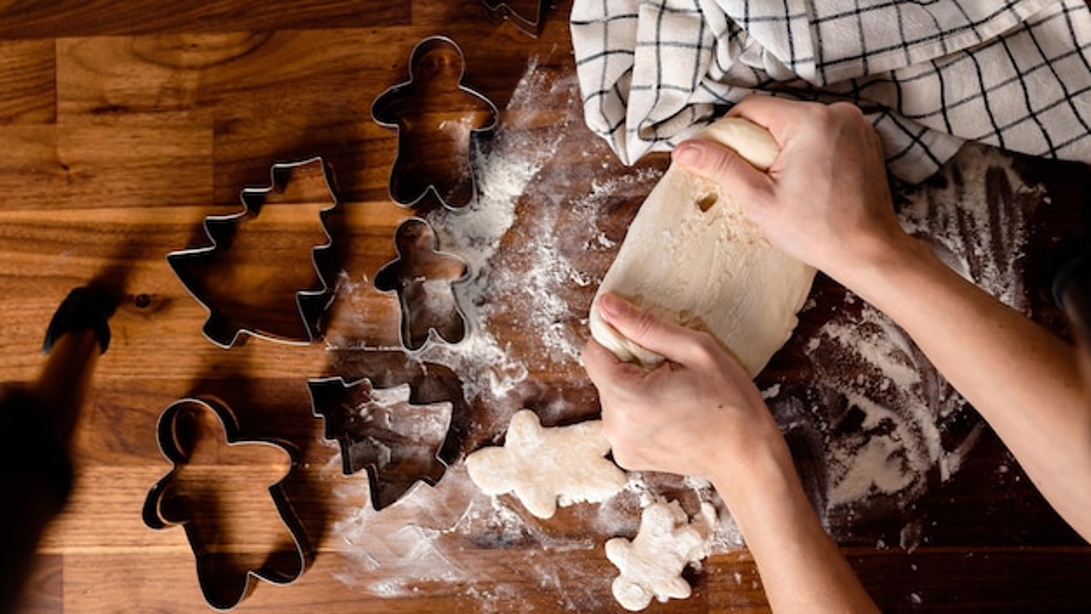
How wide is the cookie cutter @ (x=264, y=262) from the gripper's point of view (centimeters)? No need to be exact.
about 10 centimeters

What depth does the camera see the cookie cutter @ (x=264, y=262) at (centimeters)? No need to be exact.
about 97 centimeters

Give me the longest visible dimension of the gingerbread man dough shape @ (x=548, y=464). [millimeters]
about 102 millimeters

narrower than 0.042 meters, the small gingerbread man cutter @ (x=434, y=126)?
no

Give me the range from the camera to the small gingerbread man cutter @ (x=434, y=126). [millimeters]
about 970 millimeters

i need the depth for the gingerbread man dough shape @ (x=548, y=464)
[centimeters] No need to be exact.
about 94 centimeters

